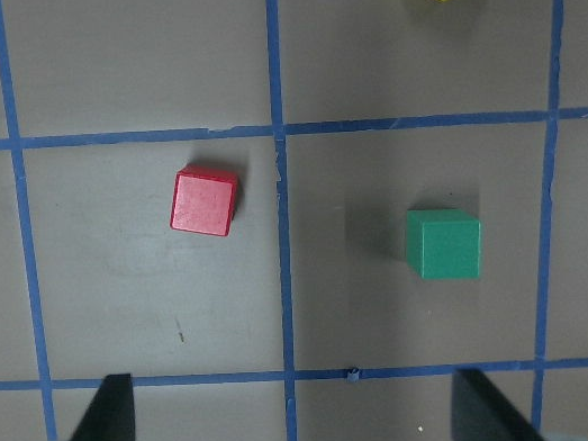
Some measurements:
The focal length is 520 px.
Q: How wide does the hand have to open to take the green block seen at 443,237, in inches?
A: I'd say 2.3 in.
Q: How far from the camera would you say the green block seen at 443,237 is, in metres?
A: 0.425 m from the camera.
